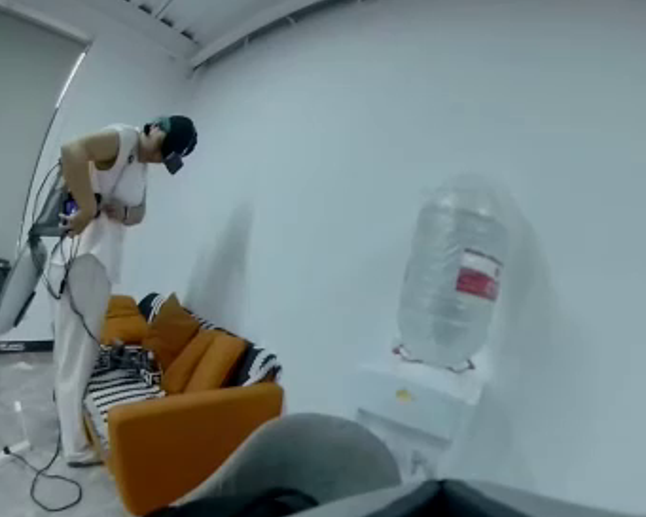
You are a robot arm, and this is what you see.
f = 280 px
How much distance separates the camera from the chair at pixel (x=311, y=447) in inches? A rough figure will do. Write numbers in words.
seventeen inches
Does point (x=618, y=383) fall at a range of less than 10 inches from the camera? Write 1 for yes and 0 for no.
0
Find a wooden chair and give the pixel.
no wooden chair in view
